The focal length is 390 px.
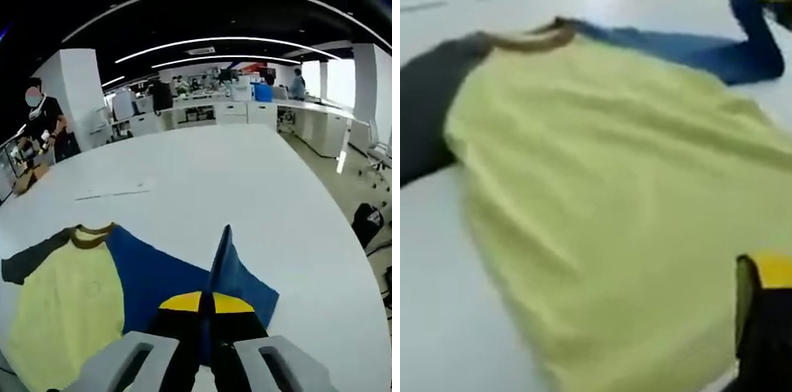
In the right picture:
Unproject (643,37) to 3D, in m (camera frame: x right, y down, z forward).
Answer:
(0.071, -0.211, 0.497)

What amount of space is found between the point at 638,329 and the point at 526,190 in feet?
0.411

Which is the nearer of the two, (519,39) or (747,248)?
(747,248)

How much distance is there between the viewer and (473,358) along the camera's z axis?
19.1 cm

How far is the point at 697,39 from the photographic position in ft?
1.754

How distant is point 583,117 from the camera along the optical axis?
0.343 meters

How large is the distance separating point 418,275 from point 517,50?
0.942ft

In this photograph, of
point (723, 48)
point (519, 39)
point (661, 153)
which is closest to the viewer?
point (661, 153)

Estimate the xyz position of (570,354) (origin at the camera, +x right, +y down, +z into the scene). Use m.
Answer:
(-0.010, 0.089, 0.204)

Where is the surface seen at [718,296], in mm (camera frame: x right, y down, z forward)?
(83, 70, 248)

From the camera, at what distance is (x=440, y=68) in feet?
1.156

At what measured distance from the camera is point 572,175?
0.966 feet

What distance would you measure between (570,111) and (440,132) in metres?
0.117

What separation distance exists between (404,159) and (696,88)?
0.310m

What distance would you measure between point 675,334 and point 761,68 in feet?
1.366

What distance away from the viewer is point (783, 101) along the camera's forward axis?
453 millimetres

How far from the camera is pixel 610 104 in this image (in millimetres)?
355

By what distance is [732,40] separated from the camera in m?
0.556

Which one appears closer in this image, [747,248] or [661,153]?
[747,248]

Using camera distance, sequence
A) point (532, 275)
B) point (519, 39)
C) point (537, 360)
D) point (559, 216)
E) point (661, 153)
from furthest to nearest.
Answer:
1. point (519, 39)
2. point (661, 153)
3. point (559, 216)
4. point (532, 275)
5. point (537, 360)

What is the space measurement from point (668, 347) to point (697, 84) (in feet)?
0.970

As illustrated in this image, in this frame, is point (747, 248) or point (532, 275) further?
point (747, 248)

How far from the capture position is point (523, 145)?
30.5 cm
